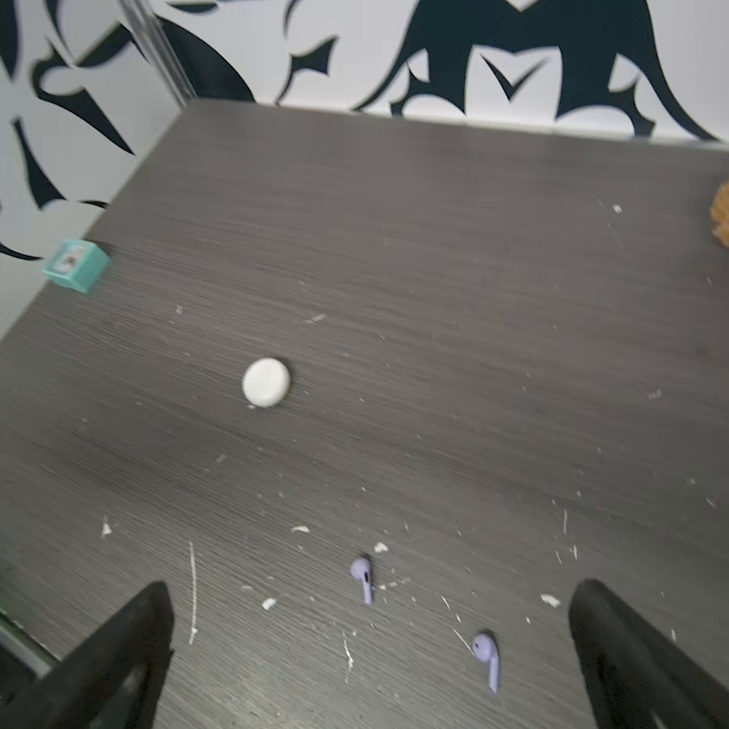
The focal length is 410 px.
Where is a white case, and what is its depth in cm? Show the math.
Location: (266, 383)
Edges: (241, 382), (292, 382)
Size in pixels = 292 - 241 = 51 px
Actual size ≈ 5.3 cm
Depth = focal length · actual size / size in pixels = 410 · 5.3 / 51 = 42.6 cm
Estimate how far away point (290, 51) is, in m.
0.629
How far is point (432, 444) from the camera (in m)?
0.380
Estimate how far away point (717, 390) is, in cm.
35.2
